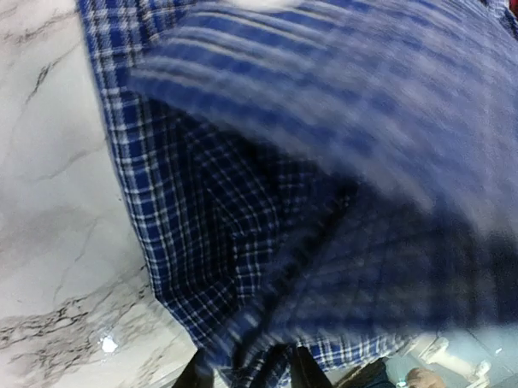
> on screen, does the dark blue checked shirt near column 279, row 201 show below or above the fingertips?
Above.
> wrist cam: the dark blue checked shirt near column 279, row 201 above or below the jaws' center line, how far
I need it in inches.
Up 1.9 in.
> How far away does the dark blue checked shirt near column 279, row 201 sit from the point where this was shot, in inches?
Around 3.8 in.
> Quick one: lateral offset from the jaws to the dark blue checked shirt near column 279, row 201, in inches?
Right 0.4 in.
